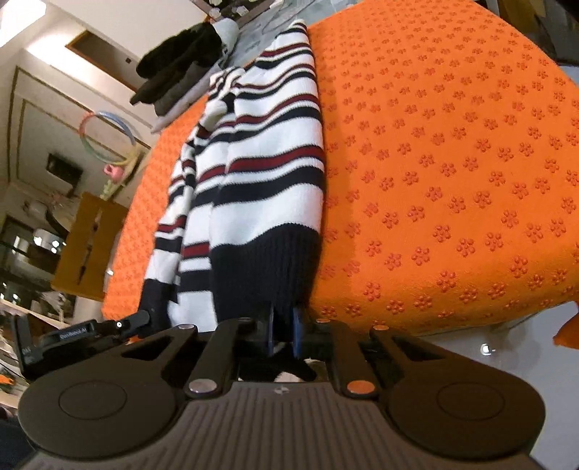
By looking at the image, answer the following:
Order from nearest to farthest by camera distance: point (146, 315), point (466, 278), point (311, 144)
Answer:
1. point (466, 278)
2. point (311, 144)
3. point (146, 315)

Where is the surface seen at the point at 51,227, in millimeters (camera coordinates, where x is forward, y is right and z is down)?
(3769, -4466, -316)

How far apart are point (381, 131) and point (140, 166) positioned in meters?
3.221

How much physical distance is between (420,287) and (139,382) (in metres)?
0.143

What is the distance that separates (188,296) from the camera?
0.228 metres

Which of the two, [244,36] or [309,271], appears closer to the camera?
[309,271]

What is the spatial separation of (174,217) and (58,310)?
131.82 inches

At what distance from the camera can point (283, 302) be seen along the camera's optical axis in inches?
6.55

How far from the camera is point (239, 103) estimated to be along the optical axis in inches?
11.24

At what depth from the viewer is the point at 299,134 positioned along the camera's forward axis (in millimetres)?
224

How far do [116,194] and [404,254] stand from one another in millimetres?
3839

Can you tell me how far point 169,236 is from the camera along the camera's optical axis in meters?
0.301

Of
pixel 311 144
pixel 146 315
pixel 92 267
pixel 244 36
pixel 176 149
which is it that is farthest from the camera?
pixel 92 267

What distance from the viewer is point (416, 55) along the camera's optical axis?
203 millimetres

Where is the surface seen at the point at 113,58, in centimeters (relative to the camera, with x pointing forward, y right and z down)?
(254.5, -240.1, -262.9)

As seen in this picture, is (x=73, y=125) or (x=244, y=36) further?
(x=73, y=125)

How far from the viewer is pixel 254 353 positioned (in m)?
0.089

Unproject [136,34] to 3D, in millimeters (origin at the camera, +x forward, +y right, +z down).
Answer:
(941, -774, -1108)

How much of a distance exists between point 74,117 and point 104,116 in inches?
19.70

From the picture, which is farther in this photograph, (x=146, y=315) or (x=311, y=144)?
(x=146, y=315)

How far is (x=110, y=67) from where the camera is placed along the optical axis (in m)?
2.514

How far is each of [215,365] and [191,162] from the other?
30.9 centimetres

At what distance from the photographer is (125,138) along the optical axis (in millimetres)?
2639
